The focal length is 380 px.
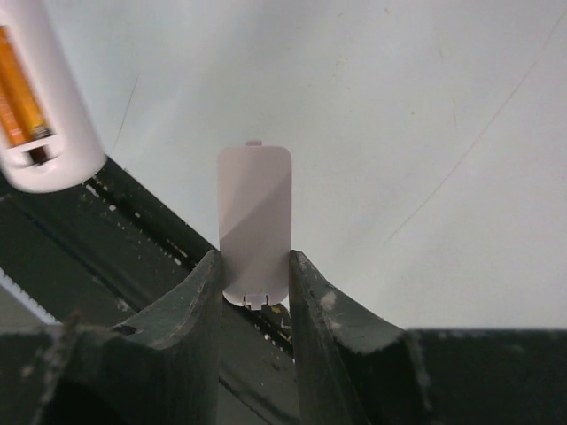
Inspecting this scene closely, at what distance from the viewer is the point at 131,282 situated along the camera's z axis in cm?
33.4

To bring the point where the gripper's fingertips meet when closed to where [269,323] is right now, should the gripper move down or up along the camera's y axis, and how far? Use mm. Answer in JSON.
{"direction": "down", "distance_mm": 79}

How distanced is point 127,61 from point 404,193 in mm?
266

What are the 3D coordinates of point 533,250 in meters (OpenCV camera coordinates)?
(0.203, 0.031, 0.321)

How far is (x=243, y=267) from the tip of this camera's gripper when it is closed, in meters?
0.007

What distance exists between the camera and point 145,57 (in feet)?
1.075

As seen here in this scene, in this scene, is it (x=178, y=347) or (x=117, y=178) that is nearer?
(x=178, y=347)

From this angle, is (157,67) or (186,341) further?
(157,67)

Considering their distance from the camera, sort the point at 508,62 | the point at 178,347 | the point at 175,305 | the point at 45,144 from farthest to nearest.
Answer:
the point at 508,62 > the point at 45,144 > the point at 175,305 > the point at 178,347

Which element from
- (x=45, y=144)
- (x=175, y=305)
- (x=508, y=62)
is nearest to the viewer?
(x=175, y=305)

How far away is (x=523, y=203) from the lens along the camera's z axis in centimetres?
32.0

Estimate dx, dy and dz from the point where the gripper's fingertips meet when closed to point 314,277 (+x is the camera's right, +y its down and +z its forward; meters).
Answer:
(0.019, 0.001, -0.038)

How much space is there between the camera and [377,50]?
12.59 inches

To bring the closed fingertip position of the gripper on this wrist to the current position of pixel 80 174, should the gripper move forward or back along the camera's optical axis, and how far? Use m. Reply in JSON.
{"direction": "forward", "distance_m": 0.021}

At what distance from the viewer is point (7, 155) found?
0.516 ft

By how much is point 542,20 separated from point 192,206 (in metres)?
0.321

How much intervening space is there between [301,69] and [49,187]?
0.227 meters

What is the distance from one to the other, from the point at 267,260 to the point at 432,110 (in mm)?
236

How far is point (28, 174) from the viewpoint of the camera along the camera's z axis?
0.161m

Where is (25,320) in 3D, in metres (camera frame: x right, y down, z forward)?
(-0.243, 0.102, 0.339)

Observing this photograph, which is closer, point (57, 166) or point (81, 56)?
point (57, 166)

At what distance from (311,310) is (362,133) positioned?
25.8cm

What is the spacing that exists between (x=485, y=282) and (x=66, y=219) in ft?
1.209

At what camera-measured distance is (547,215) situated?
32.0cm

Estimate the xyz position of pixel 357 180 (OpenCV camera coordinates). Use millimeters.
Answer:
(62, -27, 325)

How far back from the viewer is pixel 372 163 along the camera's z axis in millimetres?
324

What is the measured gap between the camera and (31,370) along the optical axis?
0.098 feet
